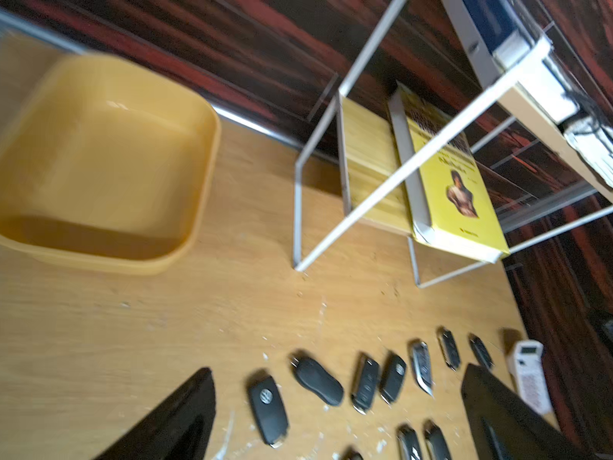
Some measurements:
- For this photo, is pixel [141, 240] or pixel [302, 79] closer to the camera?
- pixel [141, 240]
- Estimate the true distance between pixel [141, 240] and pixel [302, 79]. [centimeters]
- 33 cm
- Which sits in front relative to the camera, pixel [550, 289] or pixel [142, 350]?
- pixel [142, 350]
